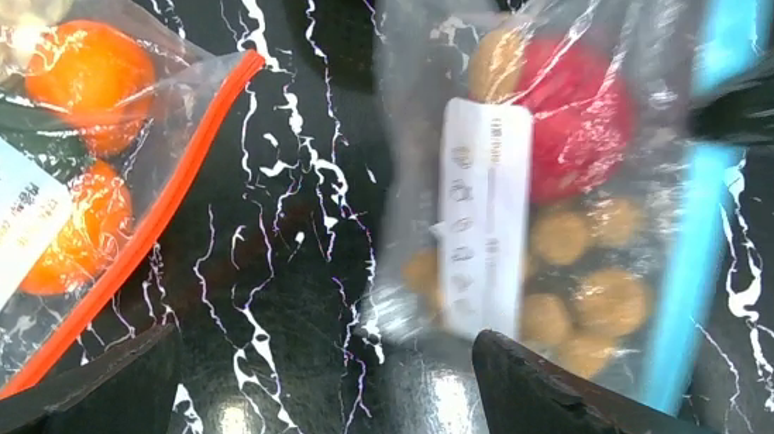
[request] Is the glossy red fruit at x=578, y=100 to your left, gripper-wise? Write 1 for yes and 0 for no.
[reply] 0
[request] Left/right offset of the bag at x=553, y=221 with respect to the end effector in mm?
[reply] right 85mm
[request] How far ahead, along the approach direction, is the glossy red fruit at x=578, y=100 from the gripper fingers in mm?
[reply] 88mm
[request] how far ahead along the gripper direction is the bag at x=553, y=221
(Unit: mm)
[reply] 70mm
